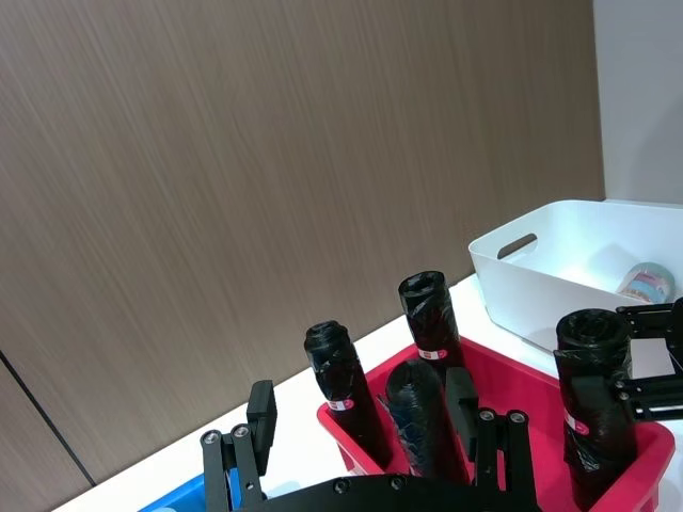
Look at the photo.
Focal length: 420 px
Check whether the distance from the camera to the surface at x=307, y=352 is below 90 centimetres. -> Yes
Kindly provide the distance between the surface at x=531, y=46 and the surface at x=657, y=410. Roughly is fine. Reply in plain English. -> It comes to 65 centimetres.
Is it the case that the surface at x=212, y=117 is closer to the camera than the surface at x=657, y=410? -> No
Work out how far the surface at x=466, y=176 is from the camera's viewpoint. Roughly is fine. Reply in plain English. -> Approximately 69 centimetres.
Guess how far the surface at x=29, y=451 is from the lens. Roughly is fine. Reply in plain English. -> Roughly 47 centimetres.
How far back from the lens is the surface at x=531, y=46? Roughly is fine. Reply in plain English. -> The camera is 70 centimetres from the surface at x=531, y=46.
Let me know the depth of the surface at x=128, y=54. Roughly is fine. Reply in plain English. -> Its depth is about 45 centimetres.
